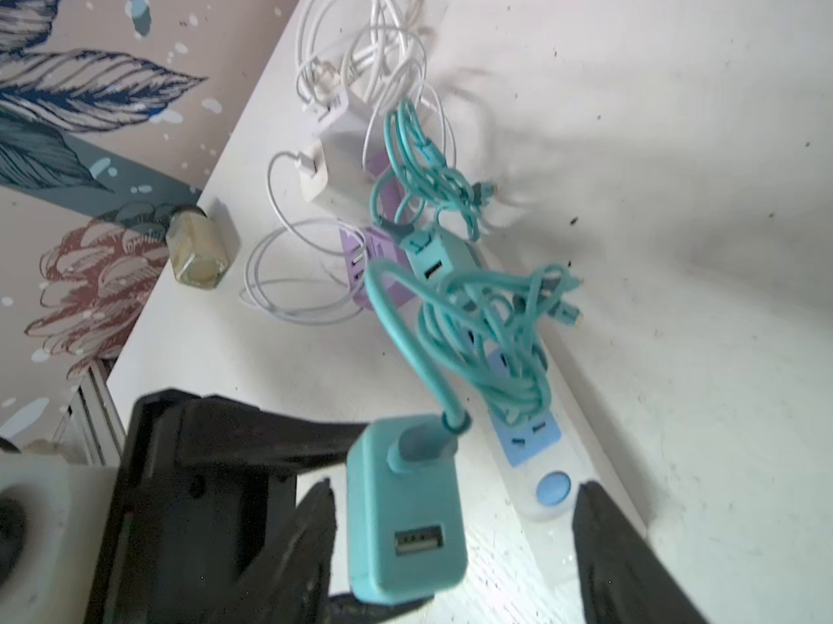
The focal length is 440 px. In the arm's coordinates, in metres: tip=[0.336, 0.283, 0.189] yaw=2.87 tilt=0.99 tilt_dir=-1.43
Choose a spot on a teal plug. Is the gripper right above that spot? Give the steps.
Teal plug: pixel (407, 542)
Going straight down, the gripper lands at: (629, 480)
Offset right in the image ≈ -0.018 m
Offset up in the image ≈ -0.009 m
Image right, in the arm's axes = (cos(yaw), sin(yaw)) = (cos(2.87), sin(2.87)) = (-0.963, 0.268)
Image up, in the arm's axes = (-sin(yaw), cos(yaw)) = (-0.268, -0.963)
Move = offset right × image right + offset up × image up = -0.018 × (-0.963, 0.268) + (-0.009) × (-0.268, -0.963) = (0.020, 0.004) m
Goal = tip + move = (0.336, 0.283) + (0.020, 0.004) = (0.356, 0.287) m
Length of the move = √(0.020² + 0.004²) = 0.02040 m
Lined up (within 0.02 m)? 0.02040 ≥ 0.02, so no
